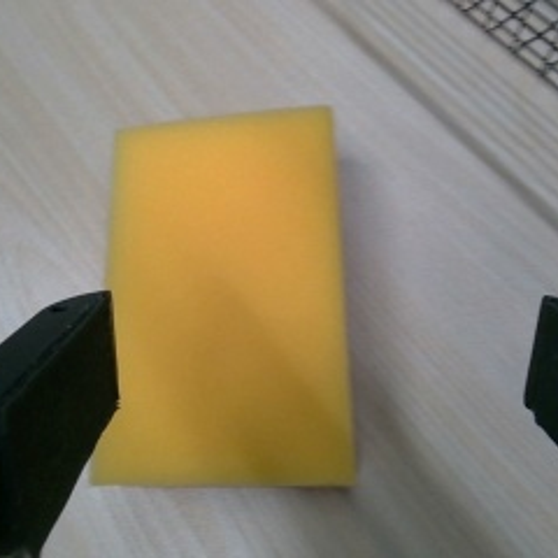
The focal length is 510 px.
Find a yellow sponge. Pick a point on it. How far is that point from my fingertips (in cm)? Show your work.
Where the fingertips would meet: pixel (311, 308), depth: about 11.2 cm
Yellow sponge: pixel (226, 280), depth: about 14.4 cm
Ahead = object depth - fingertip depth = 14.4 - 11.2 = 3.2 cm
Right of the fingertips: about -2.1 cm
Down from the fingertips: about -0.6 cm
Total distance = sqrt(ahead^2 + right^2 + down^2) = sqrt(3.2^2 + (-2.1)^2 + (-0.6)^2) = 3.9 cm
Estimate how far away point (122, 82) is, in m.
0.21
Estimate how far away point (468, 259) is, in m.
0.17
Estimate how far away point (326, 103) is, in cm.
19.0
